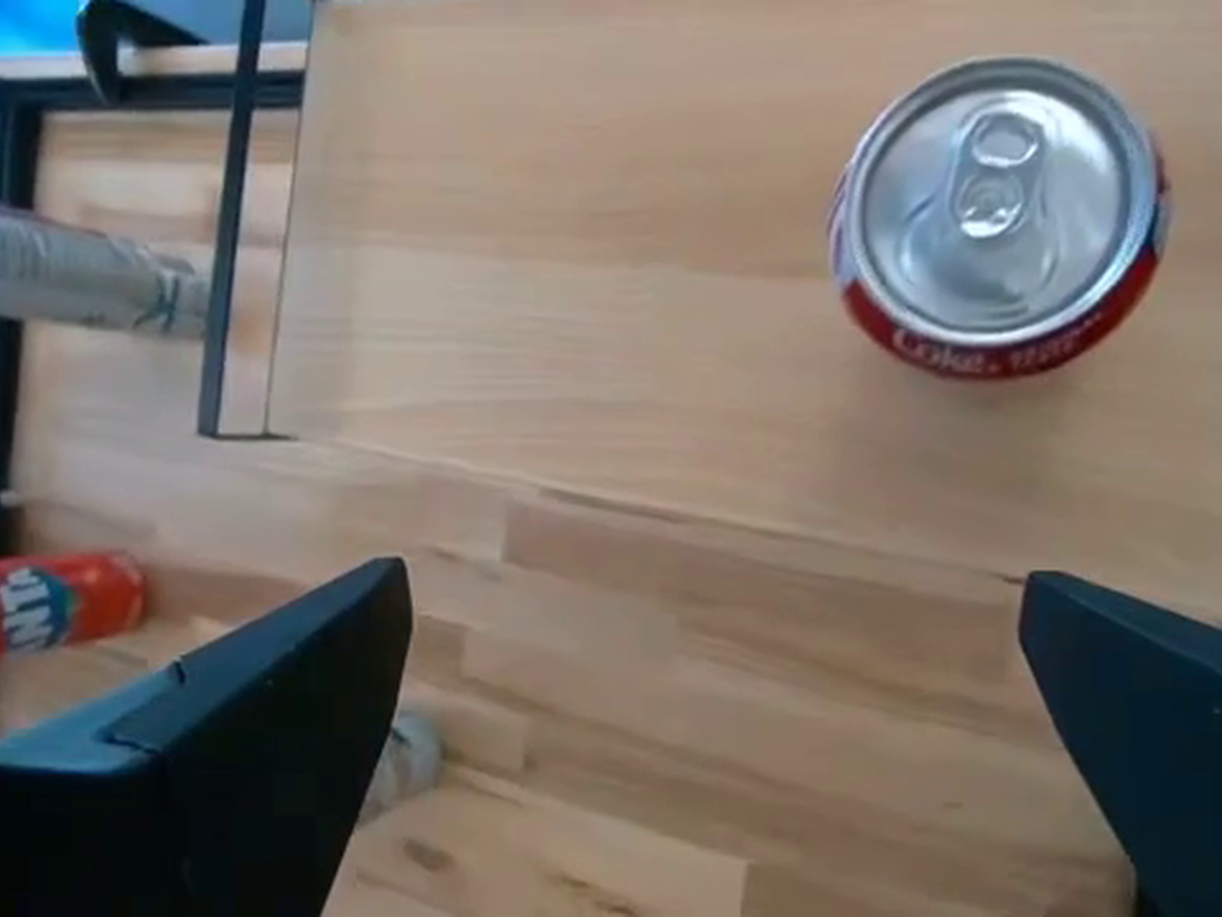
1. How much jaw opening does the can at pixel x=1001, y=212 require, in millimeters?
61 millimeters
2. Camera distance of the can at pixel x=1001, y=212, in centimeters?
15.3 centimeters
